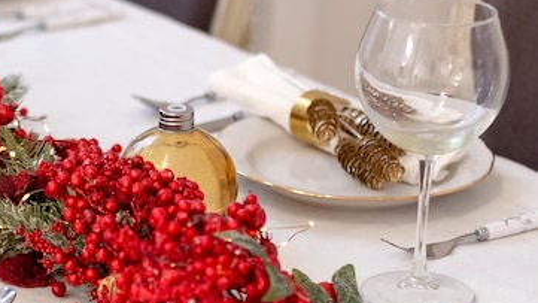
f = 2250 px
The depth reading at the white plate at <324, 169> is one hundred seventy-four centimetres.
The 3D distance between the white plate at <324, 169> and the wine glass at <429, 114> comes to twenty-nine centimetres.
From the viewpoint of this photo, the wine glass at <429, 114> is one hundred forty-six centimetres away.
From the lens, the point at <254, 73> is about one hundred eighty-four centimetres away.
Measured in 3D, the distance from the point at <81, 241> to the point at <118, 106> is forty-eight centimetres.
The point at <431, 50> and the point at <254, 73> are forty-one centimetres apart.
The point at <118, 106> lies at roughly one hundred ninety-five centimetres from the camera.
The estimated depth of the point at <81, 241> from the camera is one hundred forty-nine centimetres.
